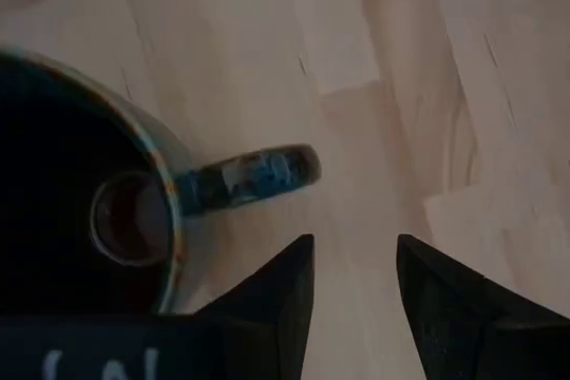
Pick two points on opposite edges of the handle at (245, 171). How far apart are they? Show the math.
Physical size ≈ 1.4 cm
Endpoints: (241, 155), (254, 201)
Size in the image = sqrt((254 - 241)^2 + (201 - 155)^2) = 48 px
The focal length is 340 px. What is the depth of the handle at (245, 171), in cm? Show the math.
Distance from the camera = focal length * physical size / size in the image = 340 * 1.4 / 48 = 9.9 cm
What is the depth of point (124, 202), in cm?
18.5
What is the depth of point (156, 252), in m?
0.186
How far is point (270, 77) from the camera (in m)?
0.203
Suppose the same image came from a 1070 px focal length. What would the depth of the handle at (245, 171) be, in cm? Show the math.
Distance from the camera = focal length * physical size / size in the image = 1070 * 1.4 / 48 = 31.2 cm
